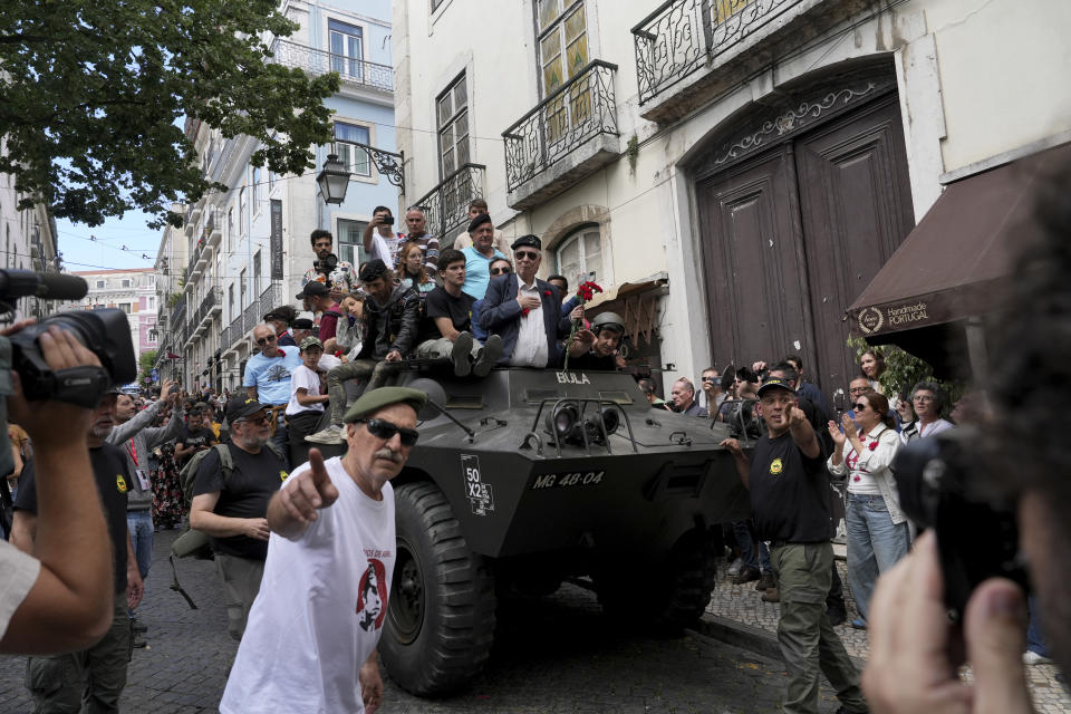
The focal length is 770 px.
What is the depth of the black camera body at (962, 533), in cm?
72.4
